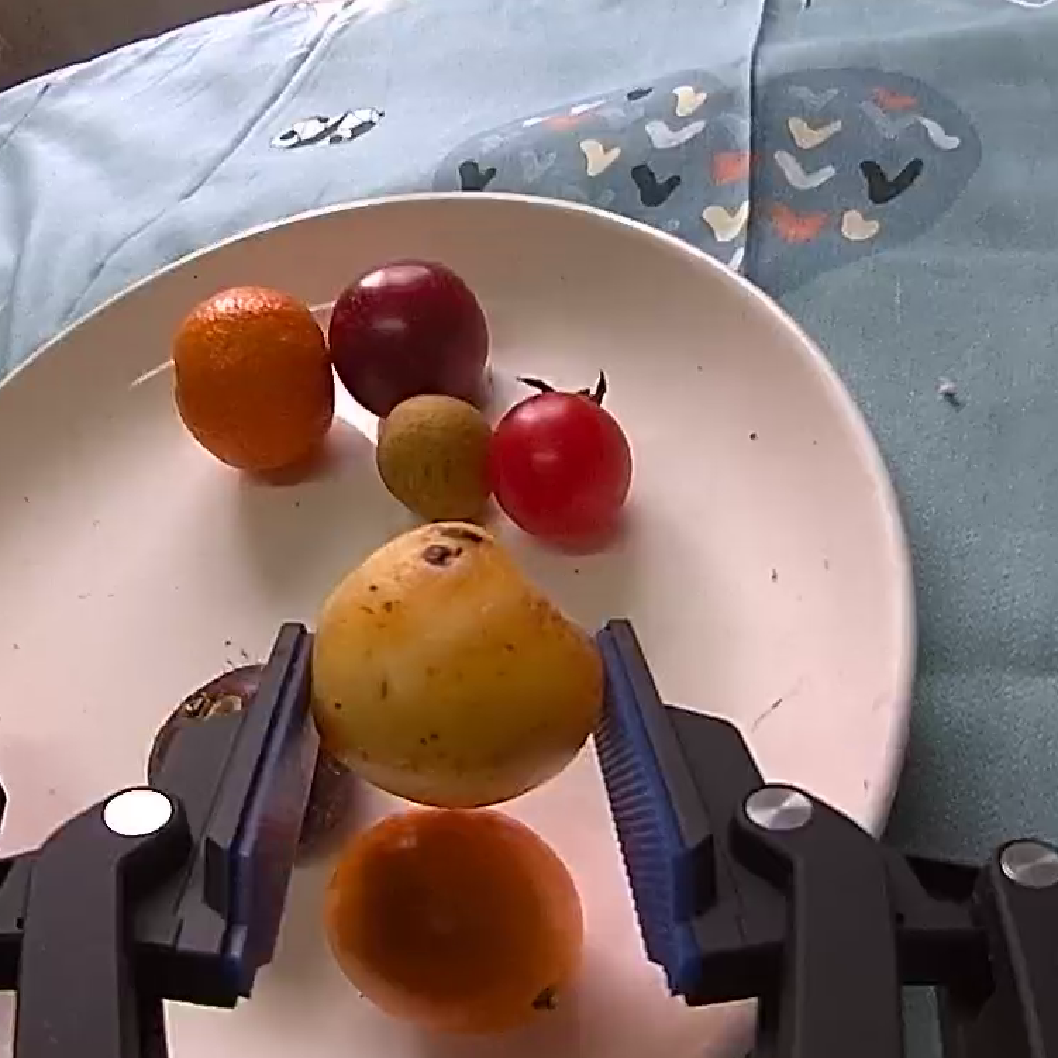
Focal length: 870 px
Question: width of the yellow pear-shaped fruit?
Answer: 3.7 centimeters.

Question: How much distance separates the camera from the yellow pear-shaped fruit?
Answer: 9.9 centimeters.

